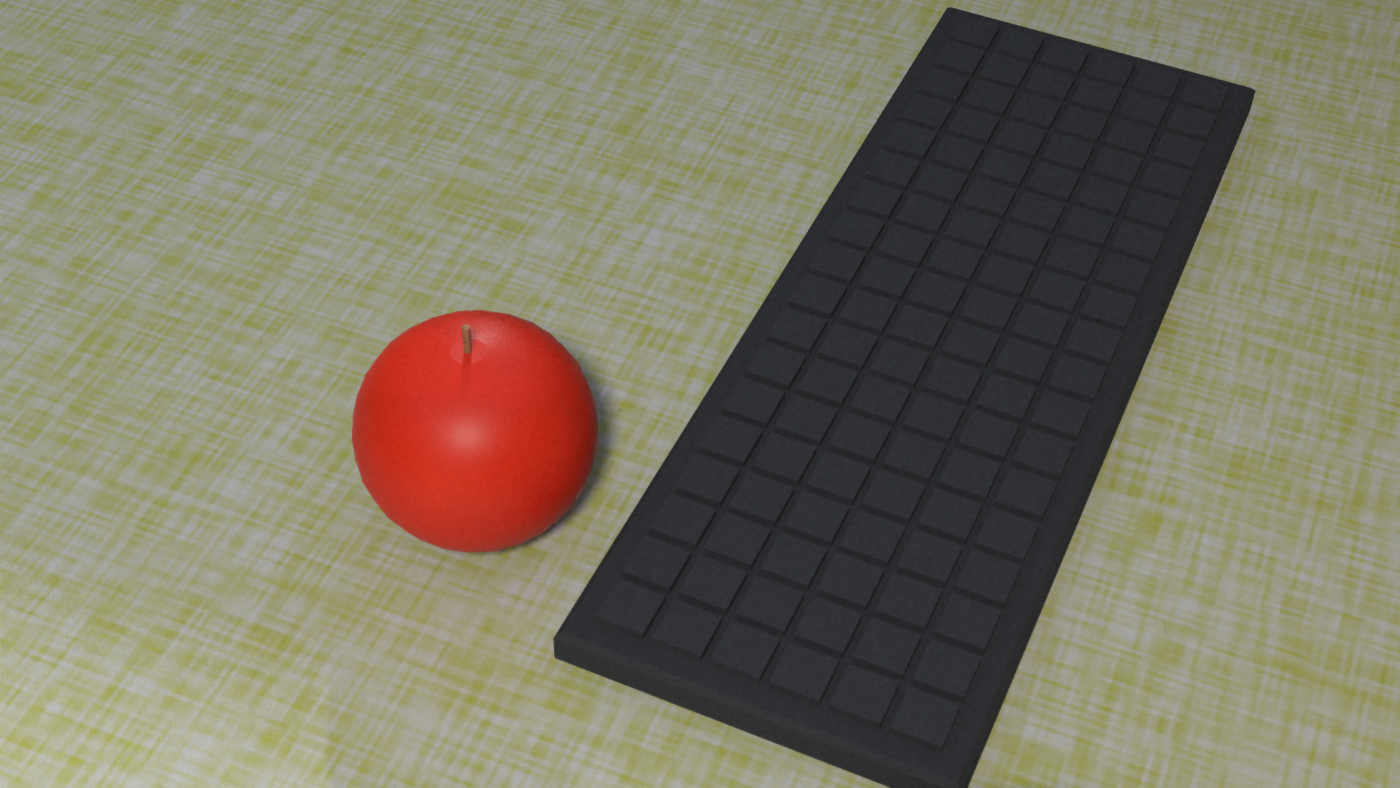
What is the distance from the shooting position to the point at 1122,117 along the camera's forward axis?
0.767m

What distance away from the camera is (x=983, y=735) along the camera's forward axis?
22.58 inches

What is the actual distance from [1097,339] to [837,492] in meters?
0.117

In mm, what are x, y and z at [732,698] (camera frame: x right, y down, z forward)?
(10, 89, 580)

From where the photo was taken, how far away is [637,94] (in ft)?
2.619

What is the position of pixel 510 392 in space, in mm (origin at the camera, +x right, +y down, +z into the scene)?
(-57, 0, 590)

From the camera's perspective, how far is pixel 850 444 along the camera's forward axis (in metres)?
0.645

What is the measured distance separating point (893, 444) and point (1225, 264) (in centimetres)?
17.1

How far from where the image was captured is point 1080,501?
635 mm

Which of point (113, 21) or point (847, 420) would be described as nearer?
point (847, 420)

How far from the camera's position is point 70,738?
583 millimetres

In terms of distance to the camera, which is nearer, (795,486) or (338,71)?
(795,486)

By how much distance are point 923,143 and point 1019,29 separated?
9.0cm

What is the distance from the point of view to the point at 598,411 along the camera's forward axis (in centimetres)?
67.7

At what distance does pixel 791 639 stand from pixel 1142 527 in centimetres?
13.1

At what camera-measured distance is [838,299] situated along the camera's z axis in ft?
2.272

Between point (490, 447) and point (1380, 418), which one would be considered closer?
point (490, 447)

